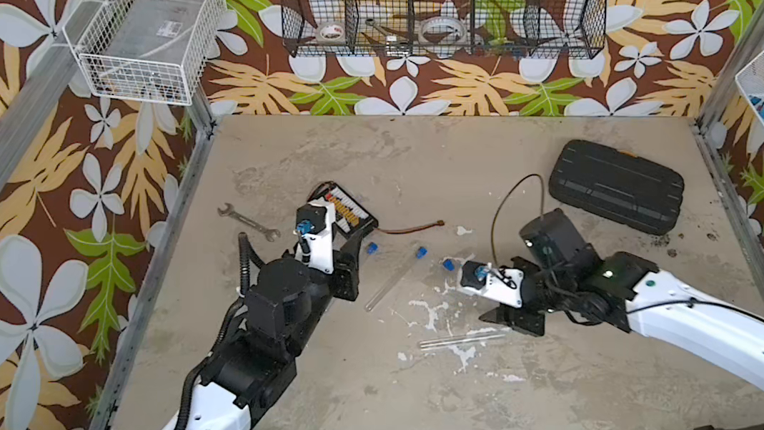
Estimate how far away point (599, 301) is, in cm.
59.3
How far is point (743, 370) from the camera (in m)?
0.49
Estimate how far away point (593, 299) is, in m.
0.60
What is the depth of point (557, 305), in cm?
68.9
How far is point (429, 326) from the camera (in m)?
0.92
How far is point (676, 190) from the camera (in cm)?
103.5
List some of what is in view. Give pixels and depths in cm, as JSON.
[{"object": "black plastic case", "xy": [590, 178], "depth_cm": 105.0}, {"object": "silver open-end wrench", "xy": [269, 233], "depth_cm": 103.1}, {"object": "red black power cable", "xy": [442, 222], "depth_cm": 104.8}]
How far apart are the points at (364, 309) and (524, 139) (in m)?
0.54
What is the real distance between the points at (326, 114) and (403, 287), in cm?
50.1
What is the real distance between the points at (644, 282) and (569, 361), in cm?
35.8
